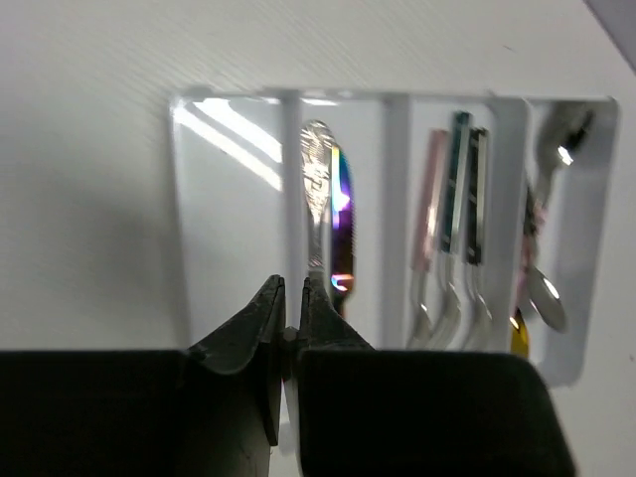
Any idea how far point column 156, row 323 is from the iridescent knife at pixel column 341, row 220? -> 6.2 inches.
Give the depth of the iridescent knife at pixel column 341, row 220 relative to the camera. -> 12.0 inches.
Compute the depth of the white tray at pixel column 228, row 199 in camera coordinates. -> 10.8 inches.
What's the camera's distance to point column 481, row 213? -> 13.3 inches.
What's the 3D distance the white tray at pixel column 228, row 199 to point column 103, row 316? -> 4.6 inches.
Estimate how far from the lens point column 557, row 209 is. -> 14.8 inches.
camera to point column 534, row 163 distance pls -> 14.0 inches.
